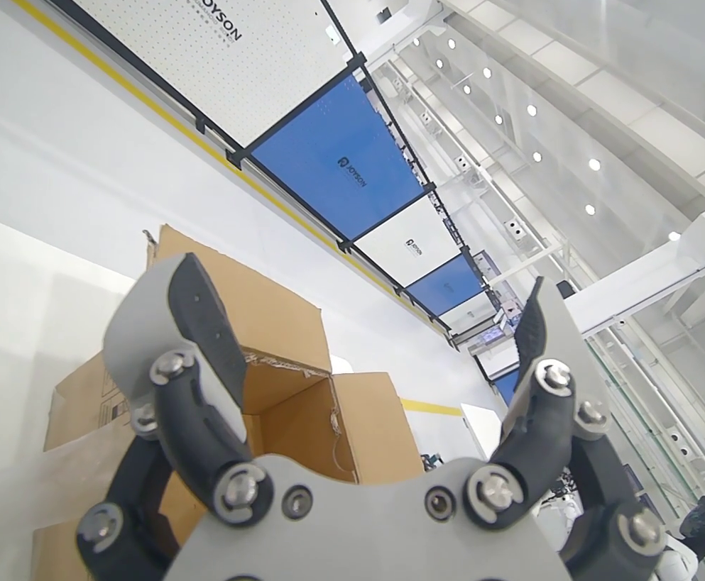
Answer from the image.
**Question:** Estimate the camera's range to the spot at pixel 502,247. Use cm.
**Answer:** The spot at pixel 502,247 sits about 768.4 centimetres away.

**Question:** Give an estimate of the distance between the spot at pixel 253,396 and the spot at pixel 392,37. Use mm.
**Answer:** It's about 7955 millimetres.

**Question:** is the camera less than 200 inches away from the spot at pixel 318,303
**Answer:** yes

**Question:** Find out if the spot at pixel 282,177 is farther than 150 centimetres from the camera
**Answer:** yes

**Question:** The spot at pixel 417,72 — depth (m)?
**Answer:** I'd say 7.784 metres.

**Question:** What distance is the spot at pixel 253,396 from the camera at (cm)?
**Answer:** The depth is 52.0 centimetres.

